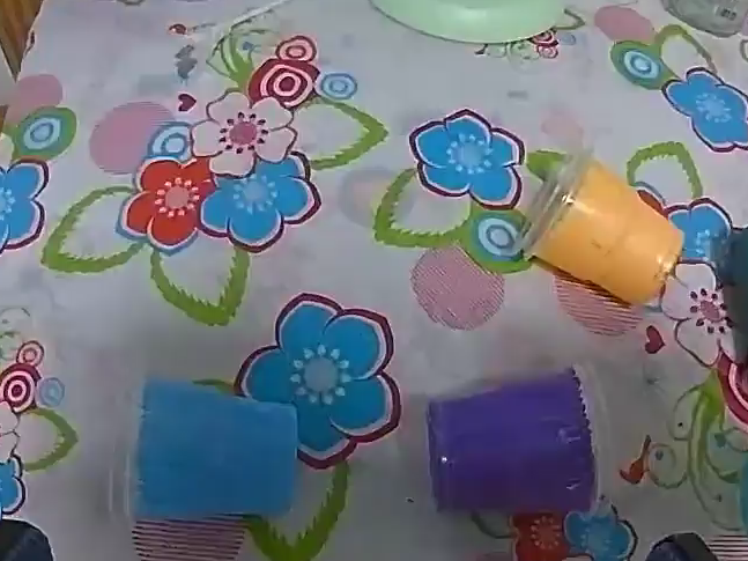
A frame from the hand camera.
If the photo were cut along a vertical line running between the blue cup near column 215, row 448 and the orange cup near column 606, row 228, which piece would hold the blue cup near column 215, row 448, the right or left one? Return JSON.
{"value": "left"}
From the camera's viewpoint, would 'go left of the purple cup near column 513, row 443' be a good hint for finding the blue cup near column 215, row 448? Return JSON.
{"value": "yes"}
Drag the purple cup near column 513, row 443 horizontally toward the nearest side edge of the frame. Which of its sides is at the front, left or right? Return JSON.
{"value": "right"}
